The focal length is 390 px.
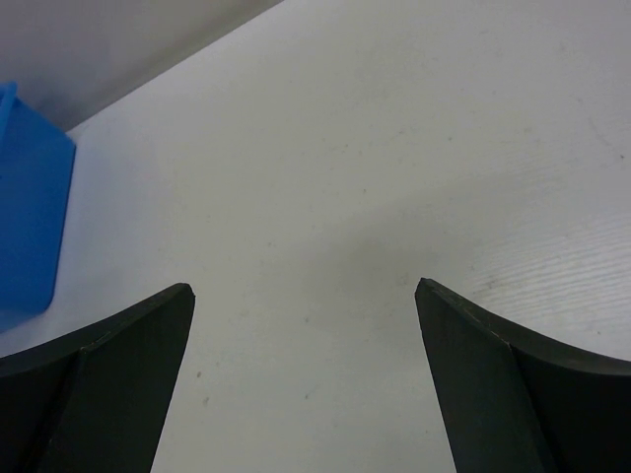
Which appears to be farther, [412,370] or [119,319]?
[412,370]

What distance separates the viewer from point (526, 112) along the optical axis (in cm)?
31.6

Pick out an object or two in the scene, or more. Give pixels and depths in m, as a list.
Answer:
- bin (30, 227): 0.555 m

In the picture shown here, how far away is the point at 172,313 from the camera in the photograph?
12.7cm

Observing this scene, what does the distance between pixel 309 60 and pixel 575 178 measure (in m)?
0.32

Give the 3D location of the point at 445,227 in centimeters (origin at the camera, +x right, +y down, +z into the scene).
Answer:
(10.3, -1.0, 31.5)

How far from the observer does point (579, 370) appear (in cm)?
6.2

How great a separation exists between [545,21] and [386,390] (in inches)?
13.51

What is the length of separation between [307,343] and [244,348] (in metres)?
0.07

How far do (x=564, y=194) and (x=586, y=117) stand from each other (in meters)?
0.07

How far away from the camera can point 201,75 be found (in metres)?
0.57

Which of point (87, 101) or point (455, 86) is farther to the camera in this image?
point (87, 101)

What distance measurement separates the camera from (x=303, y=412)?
0.32 meters

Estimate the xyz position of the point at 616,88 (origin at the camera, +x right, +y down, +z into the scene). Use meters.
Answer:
(0.225, -0.114, 0.290)

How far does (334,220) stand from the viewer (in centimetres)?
36.8

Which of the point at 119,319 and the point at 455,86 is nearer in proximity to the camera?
the point at 119,319

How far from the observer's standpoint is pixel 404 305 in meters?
0.31

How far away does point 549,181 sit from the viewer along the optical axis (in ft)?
0.95
